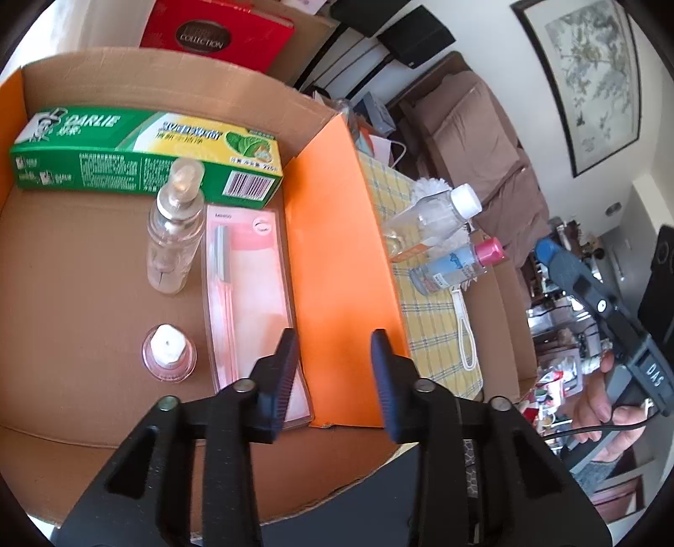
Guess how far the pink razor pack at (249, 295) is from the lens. 18.6 centimeters
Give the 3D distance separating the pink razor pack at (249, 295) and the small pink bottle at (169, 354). 10.1 centimeters
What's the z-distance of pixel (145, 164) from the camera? 13.1 centimeters
